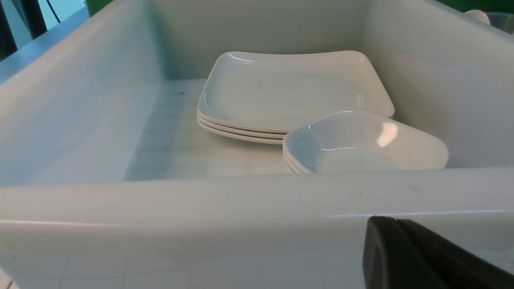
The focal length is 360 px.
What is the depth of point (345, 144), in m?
0.356
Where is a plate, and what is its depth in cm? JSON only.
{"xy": [270, 92], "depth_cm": 49.2}
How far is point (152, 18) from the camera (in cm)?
54.3
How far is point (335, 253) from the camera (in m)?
0.147
